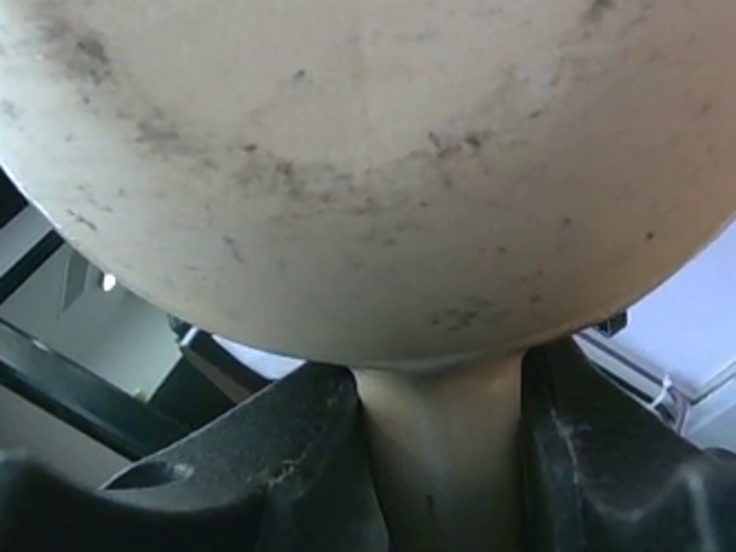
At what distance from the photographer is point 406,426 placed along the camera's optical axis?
101mm

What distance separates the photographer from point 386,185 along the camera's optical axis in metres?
0.073

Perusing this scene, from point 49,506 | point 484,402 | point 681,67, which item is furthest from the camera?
point 484,402

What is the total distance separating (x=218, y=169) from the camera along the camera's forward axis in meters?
0.075

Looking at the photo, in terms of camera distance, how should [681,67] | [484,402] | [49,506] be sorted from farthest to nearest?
[484,402], [681,67], [49,506]

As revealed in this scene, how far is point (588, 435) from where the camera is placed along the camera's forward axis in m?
0.084

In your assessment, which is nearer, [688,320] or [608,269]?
[608,269]

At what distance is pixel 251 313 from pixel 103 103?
0.076 ft

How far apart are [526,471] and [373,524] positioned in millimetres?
23

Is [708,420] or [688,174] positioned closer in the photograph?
[688,174]

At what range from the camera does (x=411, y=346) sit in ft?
0.274

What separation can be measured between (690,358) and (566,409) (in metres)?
0.808

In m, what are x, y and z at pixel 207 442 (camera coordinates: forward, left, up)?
(0.089, 0.015, -0.016)

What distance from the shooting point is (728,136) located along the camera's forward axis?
7.3 centimetres

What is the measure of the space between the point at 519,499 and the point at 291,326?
4.2cm

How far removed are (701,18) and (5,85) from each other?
0.060m

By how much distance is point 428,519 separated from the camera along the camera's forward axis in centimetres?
10.8

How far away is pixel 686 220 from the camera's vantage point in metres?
0.077

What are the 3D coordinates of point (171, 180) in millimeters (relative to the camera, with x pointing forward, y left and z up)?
(77, 17, 8)

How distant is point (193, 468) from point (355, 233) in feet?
0.082

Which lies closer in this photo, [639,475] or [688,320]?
[639,475]

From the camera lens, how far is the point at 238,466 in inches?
3.17

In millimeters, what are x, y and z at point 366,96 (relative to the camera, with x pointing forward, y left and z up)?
(71, 0, 15)
